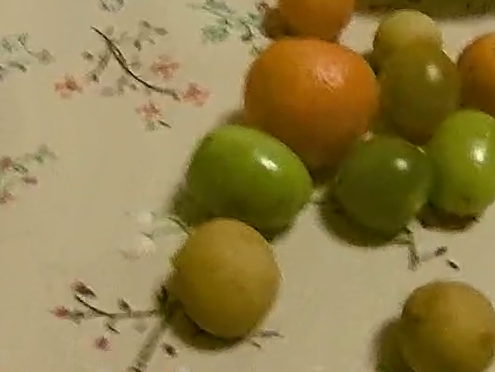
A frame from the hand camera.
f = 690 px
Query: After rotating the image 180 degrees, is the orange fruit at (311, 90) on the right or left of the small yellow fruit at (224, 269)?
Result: Left.
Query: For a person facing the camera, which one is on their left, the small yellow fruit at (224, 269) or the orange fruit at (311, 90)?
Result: The orange fruit.
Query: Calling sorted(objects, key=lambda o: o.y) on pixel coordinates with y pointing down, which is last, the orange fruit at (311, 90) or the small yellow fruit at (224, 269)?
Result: The small yellow fruit.
